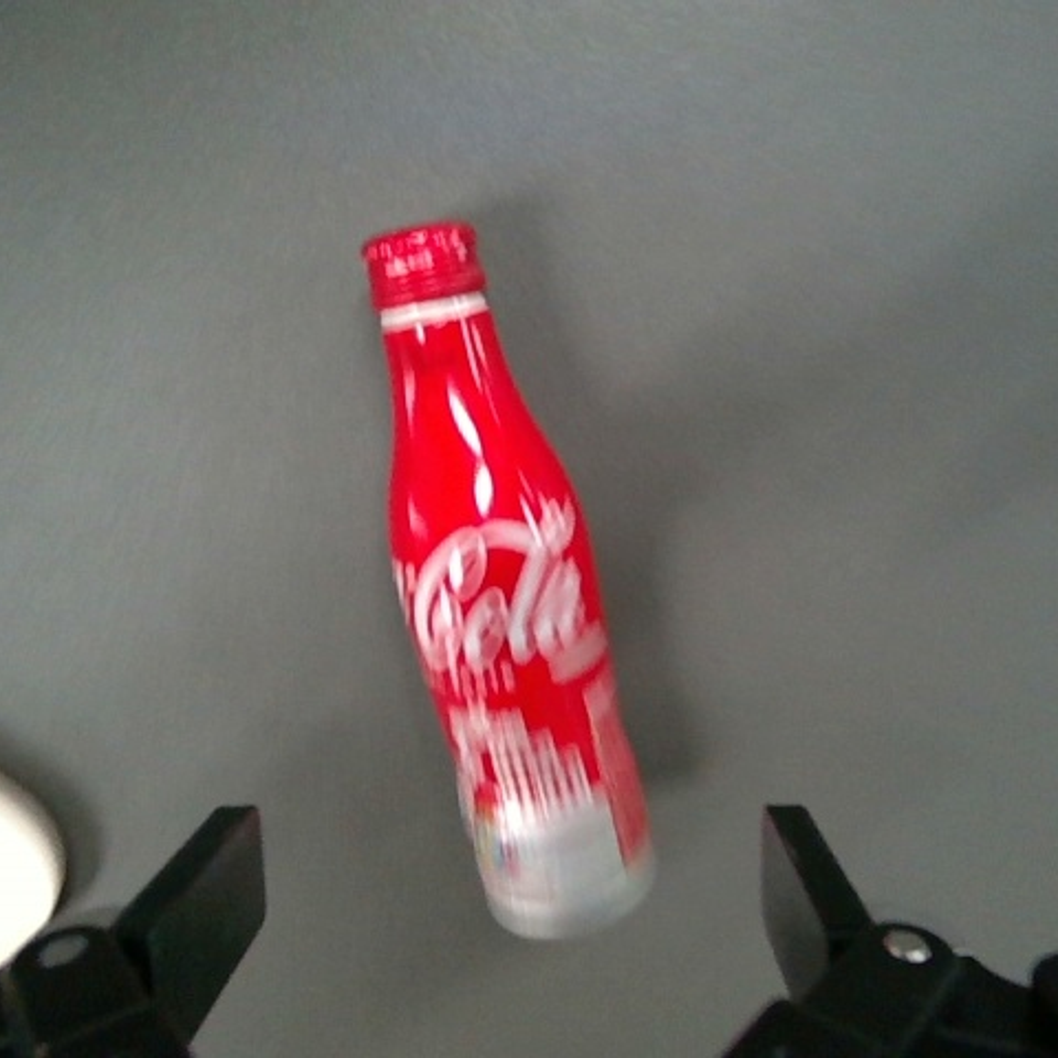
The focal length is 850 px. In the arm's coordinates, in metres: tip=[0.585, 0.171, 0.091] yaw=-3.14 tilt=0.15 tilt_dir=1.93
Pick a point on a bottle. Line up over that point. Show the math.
Bottle: at (490, 549)
Spot straight below the gripper: (505, 697)
Gap right in the image: about -0.002 m
Gap up in the image: about 0.037 m
Image right, in the arm's axes = (cos(yaw), sin(yaw)) = (cos(-3.14), sin(-3.14)) = (-1.000, -0.002)
Image up, in the arm's axes = (-sin(yaw), cos(yaw)) = (0.002, -1.000)
Move = gap right * image right + gap up * image up = -0.002 * (-1.000, -0.002) + 0.037 * (0.002, -1.000) = (0.002, -0.037) m
New position = tip + move = (0.585, 0.171) + (0.002, -0.037) = (0.587, 0.134) m
Distance to move = sqrt(0.002^2 + (-0.037)^2) = 0.037 m
Already lined up (within 0.02 m)? 0.037 >= 0.02, so no
